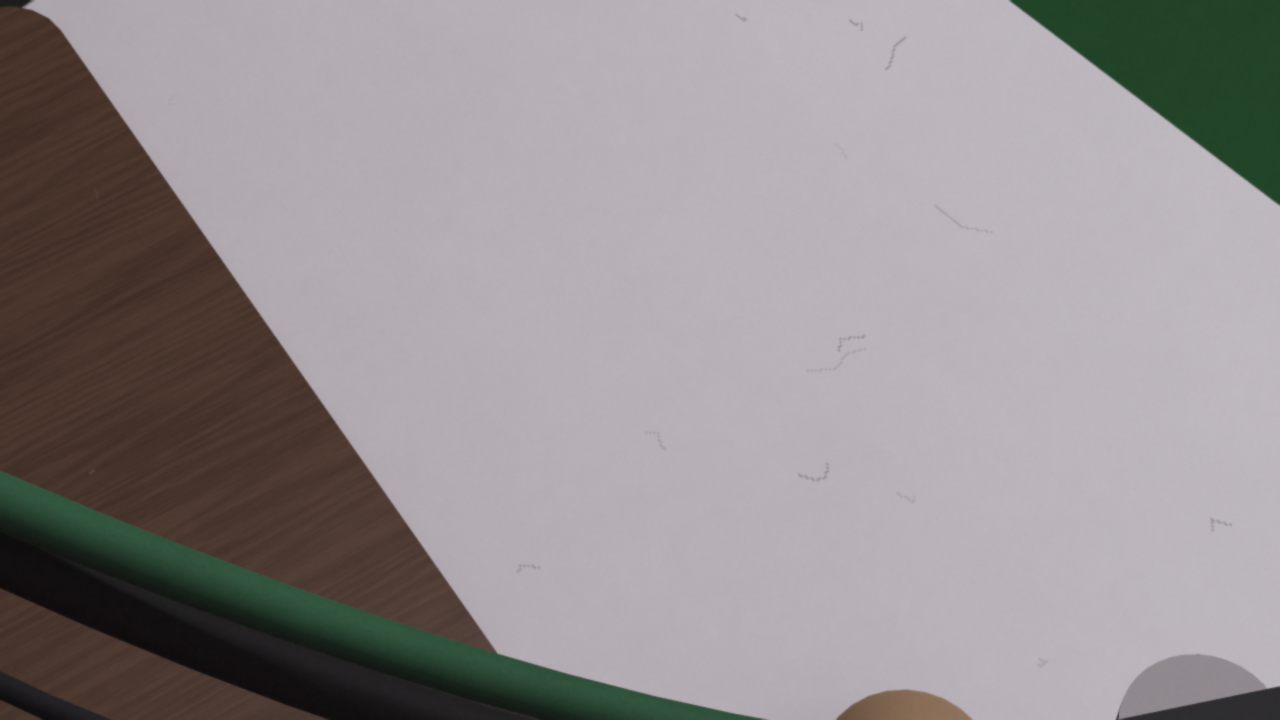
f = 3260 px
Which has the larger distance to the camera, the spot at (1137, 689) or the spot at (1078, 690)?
The spot at (1078, 690).
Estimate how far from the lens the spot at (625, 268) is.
79.2 cm.
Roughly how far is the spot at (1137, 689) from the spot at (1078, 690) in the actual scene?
21.8 cm.
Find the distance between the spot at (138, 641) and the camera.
49.6 cm.
